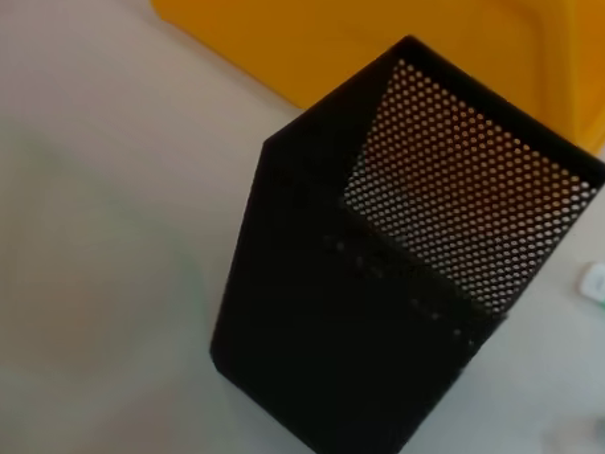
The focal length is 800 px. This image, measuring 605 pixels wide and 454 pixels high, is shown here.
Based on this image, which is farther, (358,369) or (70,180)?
(70,180)

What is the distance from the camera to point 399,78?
259 mm

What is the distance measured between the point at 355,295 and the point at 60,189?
0.530 ft

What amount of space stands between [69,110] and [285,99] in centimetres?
9.9

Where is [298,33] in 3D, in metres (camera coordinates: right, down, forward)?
(-0.002, -0.082, 0.346)

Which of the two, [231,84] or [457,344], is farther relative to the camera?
[231,84]

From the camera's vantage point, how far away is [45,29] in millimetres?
387

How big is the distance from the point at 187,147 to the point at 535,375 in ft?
0.58

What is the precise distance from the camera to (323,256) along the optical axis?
0.710ft

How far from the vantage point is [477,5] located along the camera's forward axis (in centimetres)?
28.2

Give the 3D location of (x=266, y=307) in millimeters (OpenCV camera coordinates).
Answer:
(-11, 25, 247)

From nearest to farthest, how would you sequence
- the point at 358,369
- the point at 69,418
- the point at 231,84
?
the point at 358,369 → the point at 69,418 → the point at 231,84

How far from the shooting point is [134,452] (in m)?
0.27

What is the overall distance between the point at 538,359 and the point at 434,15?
14.5cm

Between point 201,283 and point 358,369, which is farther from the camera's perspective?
point 201,283

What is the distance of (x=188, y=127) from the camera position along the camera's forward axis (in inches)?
14.48

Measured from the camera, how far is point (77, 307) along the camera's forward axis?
0.972ft

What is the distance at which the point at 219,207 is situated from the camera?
343 millimetres

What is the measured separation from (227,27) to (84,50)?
69mm

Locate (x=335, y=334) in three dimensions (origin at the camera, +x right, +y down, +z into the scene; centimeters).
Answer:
(1.0, 3.1, 23.3)

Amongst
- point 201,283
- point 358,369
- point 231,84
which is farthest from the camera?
point 231,84

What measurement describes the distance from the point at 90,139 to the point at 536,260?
195 mm

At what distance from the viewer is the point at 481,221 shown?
0.877 feet
